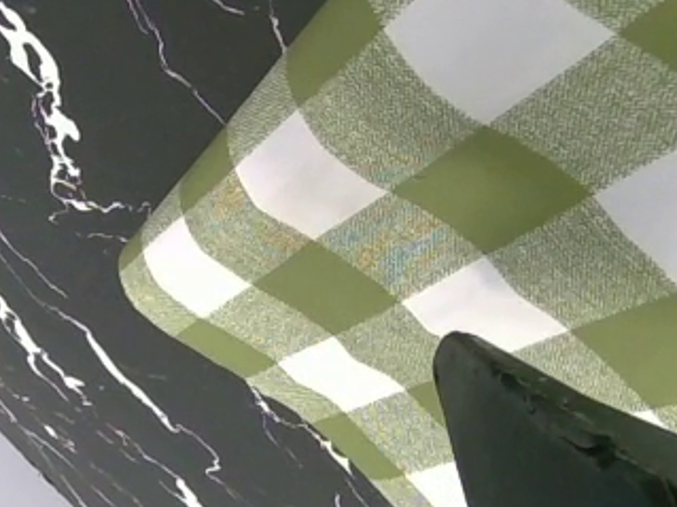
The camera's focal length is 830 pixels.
**Is the spot at (x=132, y=117) nearer to the camera than the spot at (x=56, y=234), or the other way round?
[A] the spot at (x=56, y=234)
[B] the spot at (x=132, y=117)**
[B] the spot at (x=132, y=117)

**The spot at (x=546, y=170) is how far from the camera?
[A] 87 mm
[B] 245 mm
[C] 146 mm**
[C] 146 mm

**Figure out whether the spot at (x=571, y=7) or the spot at (x=349, y=130) is nearer the camera.
[A] the spot at (x=349, y=130)
[B] the spot at (x=571, y=7)**
[B] the spot at (x=571, y=7)

**How far away does the spot at (x=291, y=41) sit from the point where this was shot?
[A] 484 mm
[B] 170 mm
[C] 287 mm**
[B] 170 mm

